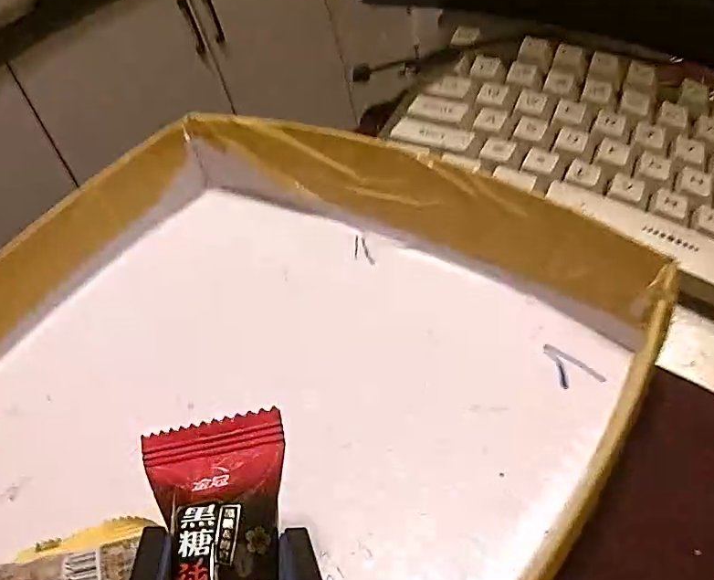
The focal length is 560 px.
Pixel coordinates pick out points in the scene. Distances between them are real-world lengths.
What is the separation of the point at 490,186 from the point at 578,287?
44mm

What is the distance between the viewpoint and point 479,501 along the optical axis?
148 mm

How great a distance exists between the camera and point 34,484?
16.6 centimetres

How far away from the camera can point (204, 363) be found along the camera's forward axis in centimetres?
19.7

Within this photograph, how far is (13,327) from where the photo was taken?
21.7cm

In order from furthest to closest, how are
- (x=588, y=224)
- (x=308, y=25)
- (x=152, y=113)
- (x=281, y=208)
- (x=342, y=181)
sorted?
(x=308, y=25)
(x=152, y=113)
(x=281, y=208)
(x=342, y=181)
(x=588, y=224)

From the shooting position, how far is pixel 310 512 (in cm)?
15.1

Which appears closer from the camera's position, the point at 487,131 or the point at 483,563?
the point at 483,563

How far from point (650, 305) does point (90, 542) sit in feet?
0.591

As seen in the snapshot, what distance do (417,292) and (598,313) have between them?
0.218 ft

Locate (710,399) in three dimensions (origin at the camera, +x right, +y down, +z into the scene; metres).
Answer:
(0.124, 0.029, 0.165)

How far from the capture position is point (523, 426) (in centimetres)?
16.3

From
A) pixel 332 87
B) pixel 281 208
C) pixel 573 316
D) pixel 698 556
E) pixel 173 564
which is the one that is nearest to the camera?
pixel 173 564

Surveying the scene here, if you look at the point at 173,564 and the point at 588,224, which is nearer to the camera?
the point at 173,564

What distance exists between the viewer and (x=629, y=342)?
176 millimetres

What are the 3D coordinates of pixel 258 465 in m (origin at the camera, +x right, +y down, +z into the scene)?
(-0.021, 0.038, 0.116)

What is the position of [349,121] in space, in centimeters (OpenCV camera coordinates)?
(-0.5, -44.0, 143.1)

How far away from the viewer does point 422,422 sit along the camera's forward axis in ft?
0.554

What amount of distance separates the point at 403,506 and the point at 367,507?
0.034ft

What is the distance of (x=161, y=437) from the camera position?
12.4 centimetres

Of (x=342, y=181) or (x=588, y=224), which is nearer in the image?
(x=588, y=224)

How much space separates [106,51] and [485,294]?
0.886 meters

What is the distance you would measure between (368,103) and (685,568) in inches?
57.77
